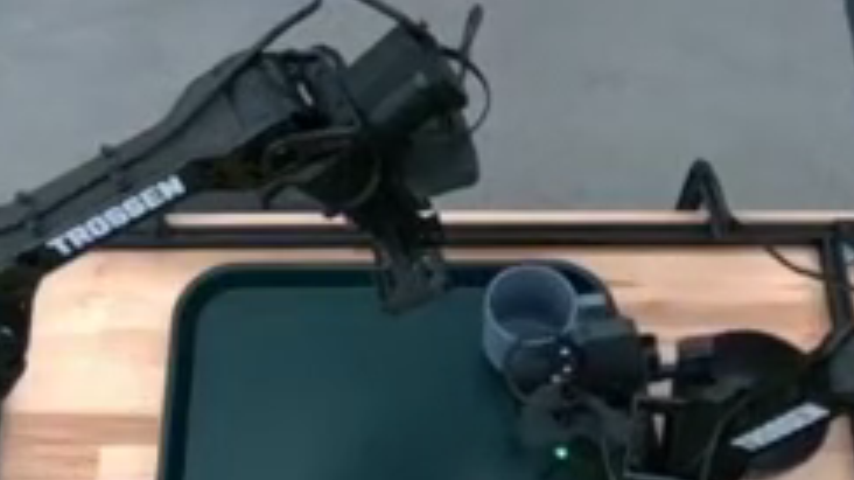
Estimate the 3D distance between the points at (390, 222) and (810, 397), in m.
0.324
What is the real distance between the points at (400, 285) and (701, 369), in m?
0.328
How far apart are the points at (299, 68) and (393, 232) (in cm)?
15.1
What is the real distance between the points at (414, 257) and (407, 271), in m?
0.011
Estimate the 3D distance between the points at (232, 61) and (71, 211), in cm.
13.6
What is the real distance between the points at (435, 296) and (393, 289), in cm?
3.1
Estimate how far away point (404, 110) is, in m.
0.724
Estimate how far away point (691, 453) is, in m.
0.870
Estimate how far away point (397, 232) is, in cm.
83.3
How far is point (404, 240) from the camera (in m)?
0.838
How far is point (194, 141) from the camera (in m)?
0.683
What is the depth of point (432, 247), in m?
0.819
